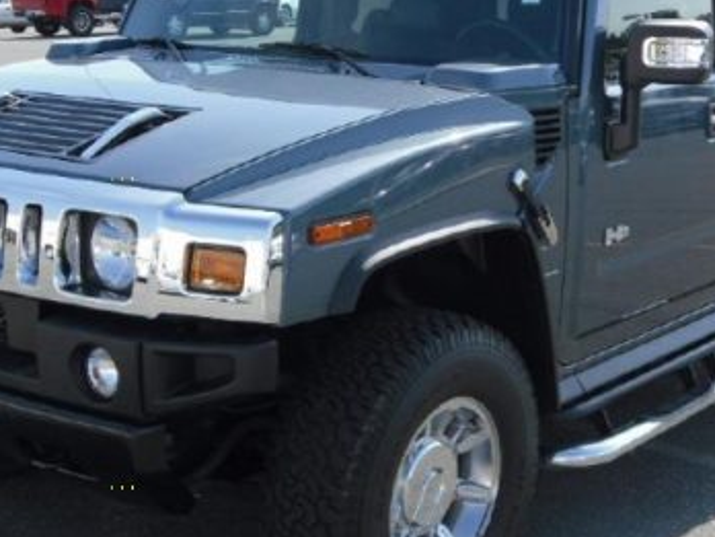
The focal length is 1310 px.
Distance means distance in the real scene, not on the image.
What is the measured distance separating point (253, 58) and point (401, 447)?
1621 mm

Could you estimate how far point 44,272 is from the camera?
3110 millimetres

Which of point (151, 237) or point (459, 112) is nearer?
point (151, 237)

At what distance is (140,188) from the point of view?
3.08 meters

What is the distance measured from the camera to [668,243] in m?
4.36

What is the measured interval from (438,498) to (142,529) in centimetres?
116

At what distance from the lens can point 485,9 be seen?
406 cm

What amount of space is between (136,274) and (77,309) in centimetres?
24

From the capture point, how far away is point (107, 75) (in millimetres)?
4082

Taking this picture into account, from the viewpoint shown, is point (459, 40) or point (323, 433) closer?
point (323, 433)

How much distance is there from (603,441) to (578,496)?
69 cm

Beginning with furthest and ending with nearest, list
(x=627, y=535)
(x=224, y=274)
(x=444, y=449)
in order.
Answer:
(x=627, y=535) > (x=444, y=449) > (x=224, y=274)

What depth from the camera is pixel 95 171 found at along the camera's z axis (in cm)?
318

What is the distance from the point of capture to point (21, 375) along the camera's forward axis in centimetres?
319

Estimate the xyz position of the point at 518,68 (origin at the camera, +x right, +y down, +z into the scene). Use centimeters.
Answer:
(47, -58, 378)

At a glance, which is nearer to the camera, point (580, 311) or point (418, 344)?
point (418, 344)

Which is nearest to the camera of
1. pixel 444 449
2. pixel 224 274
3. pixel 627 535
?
pixel 224 274

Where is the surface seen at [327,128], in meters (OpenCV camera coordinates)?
(-0.08, -0.35, 3.30)

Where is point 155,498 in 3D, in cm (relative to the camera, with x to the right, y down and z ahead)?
(-51, 58, 330)

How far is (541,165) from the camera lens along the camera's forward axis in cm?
374

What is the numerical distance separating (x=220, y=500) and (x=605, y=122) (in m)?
1.77

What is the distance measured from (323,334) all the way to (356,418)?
0.97 ft

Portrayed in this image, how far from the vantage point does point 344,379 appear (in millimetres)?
3188
